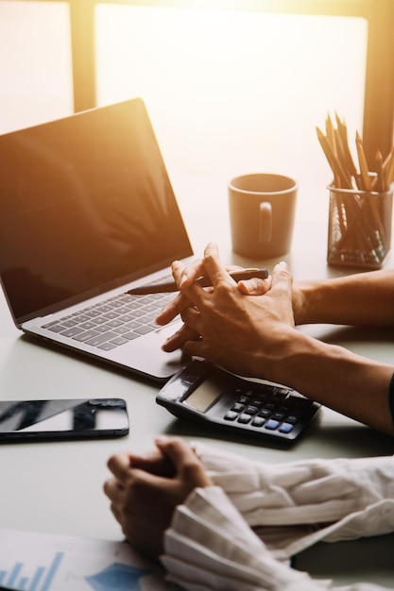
Prompt: How far is the pen from me, looking through this camera (m)? A rough figure will do.
Response: around 1.2 m

Prompt: Judging from the image, how far is the calculator seen at (237, 403) from the laptop keyboard seen at (112, 320) (m)? A rough figure will do.
Response: around 0.2 m

